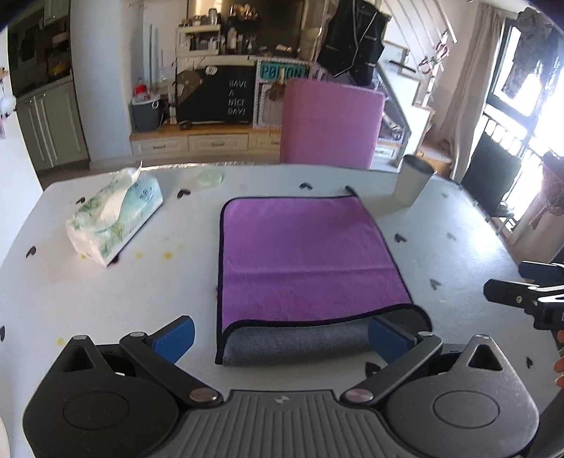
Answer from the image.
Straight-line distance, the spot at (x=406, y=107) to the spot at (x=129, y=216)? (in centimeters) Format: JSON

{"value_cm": 231.7}

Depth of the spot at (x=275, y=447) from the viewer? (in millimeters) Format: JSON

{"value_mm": 44}

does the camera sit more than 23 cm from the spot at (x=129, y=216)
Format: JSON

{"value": true}

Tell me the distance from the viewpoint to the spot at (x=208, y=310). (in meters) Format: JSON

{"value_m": 0.335}

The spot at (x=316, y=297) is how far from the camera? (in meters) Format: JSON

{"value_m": 0.365}

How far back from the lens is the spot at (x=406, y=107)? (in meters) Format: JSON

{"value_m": 1.821}

